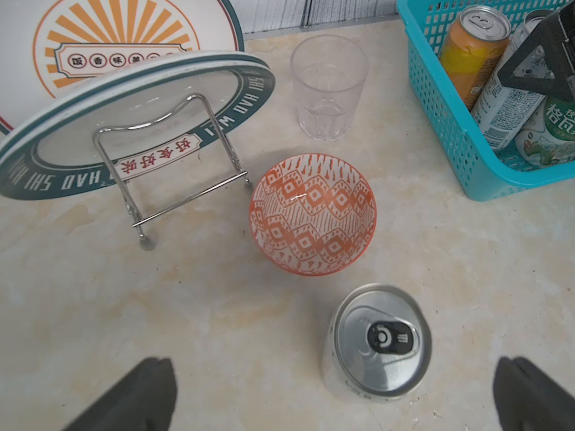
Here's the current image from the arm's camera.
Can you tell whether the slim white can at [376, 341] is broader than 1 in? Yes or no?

yes

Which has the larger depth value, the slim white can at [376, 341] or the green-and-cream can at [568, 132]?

the green-and-cream can

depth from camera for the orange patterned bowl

approx. 14.1 in

